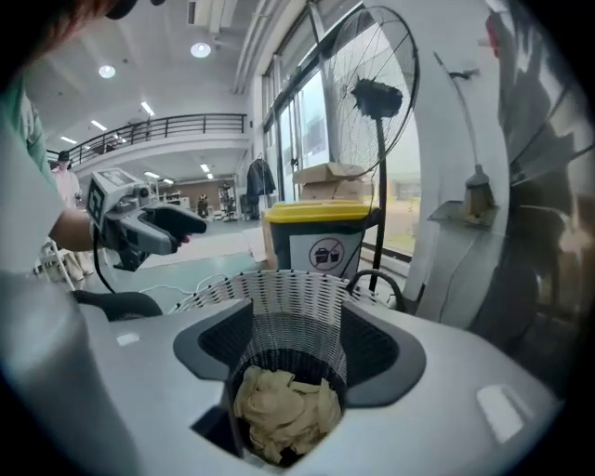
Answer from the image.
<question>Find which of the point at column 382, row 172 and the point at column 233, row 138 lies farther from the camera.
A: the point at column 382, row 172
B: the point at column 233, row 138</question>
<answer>B</answer>
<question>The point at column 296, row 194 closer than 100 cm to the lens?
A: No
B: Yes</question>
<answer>A</answer>
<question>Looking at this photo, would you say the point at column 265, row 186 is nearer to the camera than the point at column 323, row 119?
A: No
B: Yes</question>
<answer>A</answer>
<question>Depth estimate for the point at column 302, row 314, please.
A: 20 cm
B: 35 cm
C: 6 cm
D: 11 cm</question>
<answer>B</answer>
